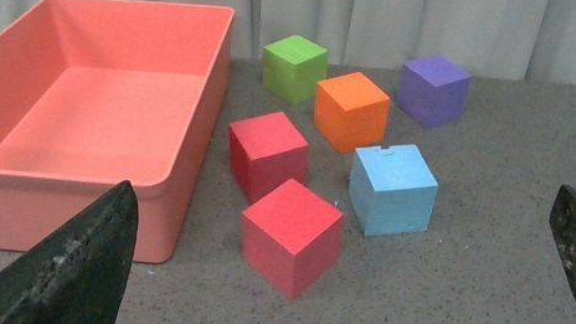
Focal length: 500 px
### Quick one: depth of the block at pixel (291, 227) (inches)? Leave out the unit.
15.3

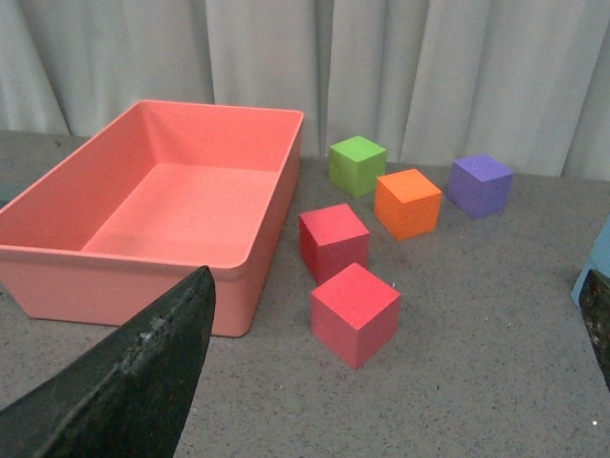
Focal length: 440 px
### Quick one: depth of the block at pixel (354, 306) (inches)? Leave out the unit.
15.4

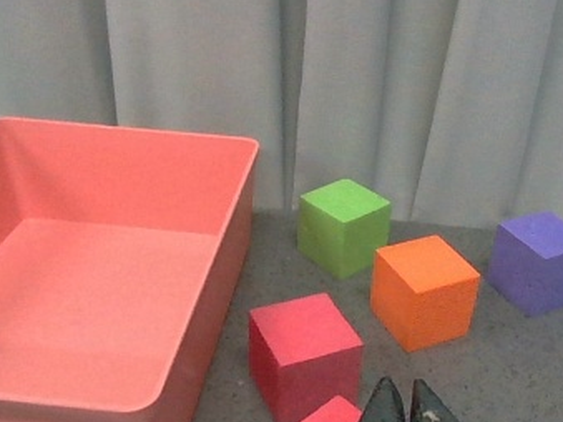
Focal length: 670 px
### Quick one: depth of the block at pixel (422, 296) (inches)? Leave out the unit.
19.3

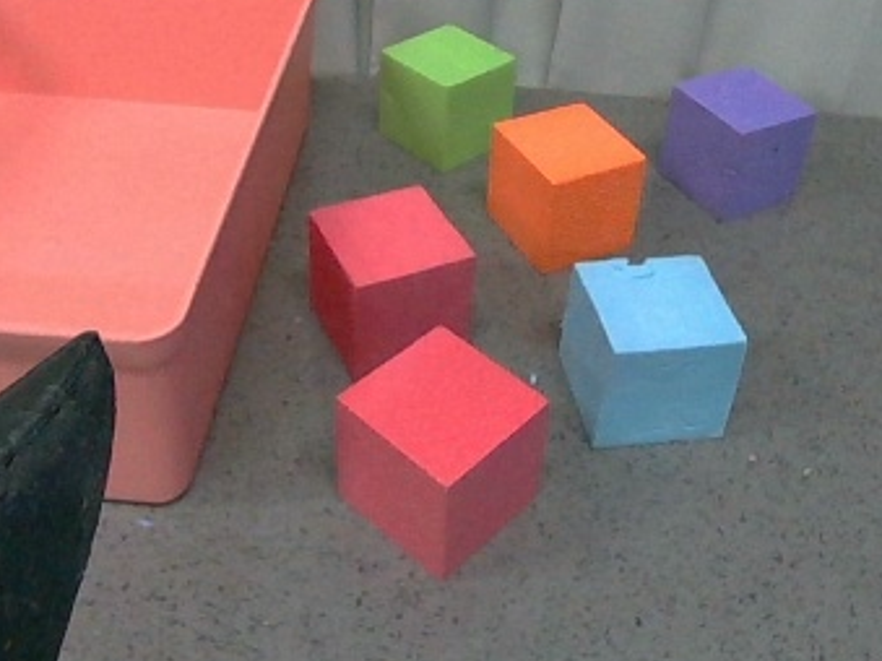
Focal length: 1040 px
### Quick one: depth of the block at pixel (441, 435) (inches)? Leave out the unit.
15.2

